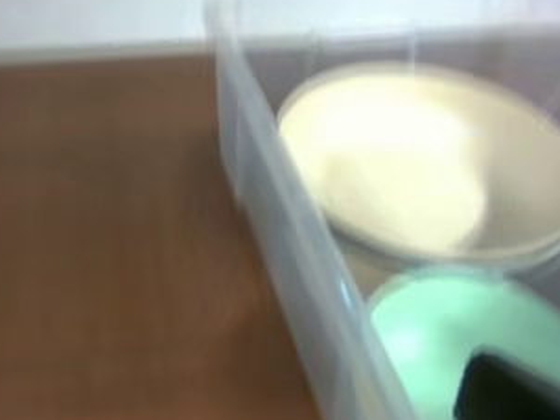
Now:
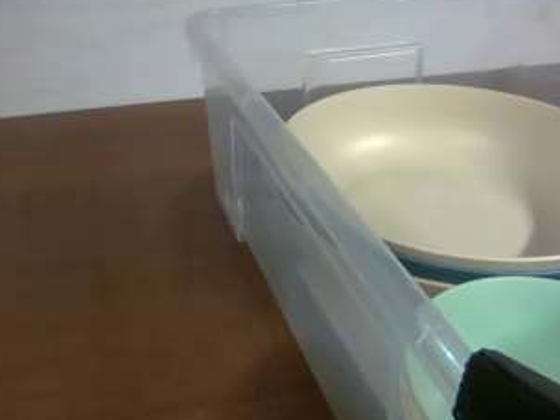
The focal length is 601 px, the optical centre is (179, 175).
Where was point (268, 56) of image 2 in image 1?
[276, 33]
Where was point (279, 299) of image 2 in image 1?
[266, 257]
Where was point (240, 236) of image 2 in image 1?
[238, 198]
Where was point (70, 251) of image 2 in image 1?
[90, 199]
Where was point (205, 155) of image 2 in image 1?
[211, 108]
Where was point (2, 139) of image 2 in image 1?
[23, 76]
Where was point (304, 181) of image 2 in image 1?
[294, 200]
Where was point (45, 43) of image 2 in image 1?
out of view
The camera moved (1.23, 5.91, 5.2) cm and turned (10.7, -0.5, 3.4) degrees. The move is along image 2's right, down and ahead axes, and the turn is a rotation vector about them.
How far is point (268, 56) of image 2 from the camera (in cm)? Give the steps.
Same point in image 1: (276, 33)
Lens distortion: small
With the camera's turn undone = (276, 33) rotated by (-10.7, 0.5, -3.4) degrees = (274, 142)
Disparity in y = 142 - 56 = 86 px
Pixels from centre = 142 - 175 = -33 px
Depth = (focal length · move down - pixels from centre · move ahead) / disparity = (601 · 5.91 - (-33) · 5.2) / 86 = (3551.91 - (-171.6)) / 86 = 3723.51 / 86 = 43.3 cm
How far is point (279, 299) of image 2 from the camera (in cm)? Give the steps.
Same point in image 1: (266, 257)
Lens distortion: small
With the camera's turn undone = (266, 257) rotated by (-10.7, 0.5, -3.4) degrees = (284, 370)
Disparity in y = 370 - 299 = 71 px
Pixels from centre = 370 - 175 = 195 px
Depth = (focal length · move down - pixels from centre · move ahead) / disparity = (601 · 5.91 - 195 · 5.2) / 71 = (3551.91 - 1014) / 71 = 2537.91 / 71 = 35.7 cm
